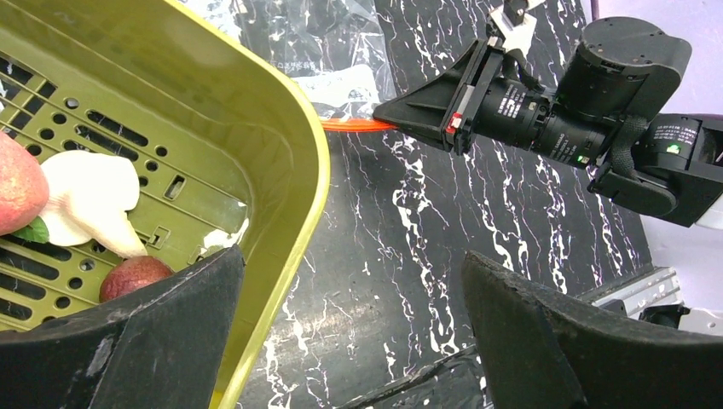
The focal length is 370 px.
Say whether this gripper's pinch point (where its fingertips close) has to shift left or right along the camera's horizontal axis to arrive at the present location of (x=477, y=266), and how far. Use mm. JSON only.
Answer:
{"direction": "right", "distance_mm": 44}

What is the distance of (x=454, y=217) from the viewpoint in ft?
1.613

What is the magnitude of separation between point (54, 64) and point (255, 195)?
0.193 metres

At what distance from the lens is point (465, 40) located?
1.825 ft

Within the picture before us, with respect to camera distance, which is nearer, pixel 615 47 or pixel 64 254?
pixel 615 47

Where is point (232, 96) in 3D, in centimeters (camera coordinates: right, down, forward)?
(-8.9, -8.1, 26.6)

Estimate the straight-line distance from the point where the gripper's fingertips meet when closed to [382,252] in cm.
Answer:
28.9

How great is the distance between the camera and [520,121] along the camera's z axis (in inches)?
12.73

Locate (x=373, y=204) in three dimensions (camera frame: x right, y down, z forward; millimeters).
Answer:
(23, -5, 440)

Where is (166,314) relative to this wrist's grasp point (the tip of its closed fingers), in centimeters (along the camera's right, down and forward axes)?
(-4.5, 0.8, -5.8)

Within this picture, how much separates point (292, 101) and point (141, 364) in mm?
185

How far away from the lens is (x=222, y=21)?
1.288ft

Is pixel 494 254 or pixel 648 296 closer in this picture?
pixel 494 254

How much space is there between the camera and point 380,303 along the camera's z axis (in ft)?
1.388

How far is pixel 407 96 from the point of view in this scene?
37.4 cm

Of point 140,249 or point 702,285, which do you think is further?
point 702,285

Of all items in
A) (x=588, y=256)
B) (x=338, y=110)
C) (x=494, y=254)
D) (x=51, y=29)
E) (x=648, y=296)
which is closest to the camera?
(x=51, y=29)

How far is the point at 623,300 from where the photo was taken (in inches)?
24.51

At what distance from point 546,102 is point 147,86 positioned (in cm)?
33.7

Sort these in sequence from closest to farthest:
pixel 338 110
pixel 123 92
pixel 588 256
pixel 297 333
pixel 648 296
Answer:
pixel 123 92 < pixel 297 333 < pixel 338 110 < pixel 588 256 < pixel 648 296

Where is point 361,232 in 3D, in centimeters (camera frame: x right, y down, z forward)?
(0.7, 2.8, 42.6)

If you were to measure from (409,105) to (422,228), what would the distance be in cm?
16.4

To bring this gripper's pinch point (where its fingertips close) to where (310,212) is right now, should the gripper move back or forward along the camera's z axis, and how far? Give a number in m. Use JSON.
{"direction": "forward", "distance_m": 0.074}

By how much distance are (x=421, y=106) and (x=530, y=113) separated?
0.323 ft

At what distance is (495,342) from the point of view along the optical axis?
110mm

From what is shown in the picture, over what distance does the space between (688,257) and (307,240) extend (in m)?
0.797

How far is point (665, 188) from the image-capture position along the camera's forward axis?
278 mm
